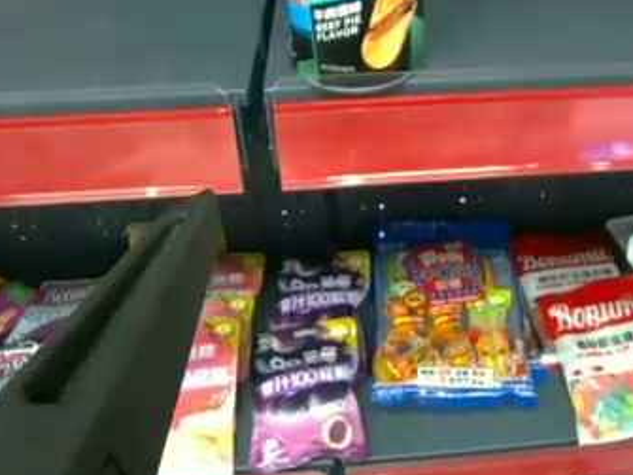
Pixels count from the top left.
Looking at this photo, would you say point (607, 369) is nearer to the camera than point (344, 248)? Yes.
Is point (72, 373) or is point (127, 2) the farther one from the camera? Point (127, 2).
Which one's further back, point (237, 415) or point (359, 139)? Point (237, 415).
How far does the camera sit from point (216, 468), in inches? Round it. Around 24 inches.
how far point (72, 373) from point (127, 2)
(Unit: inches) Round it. Around 13 inches.
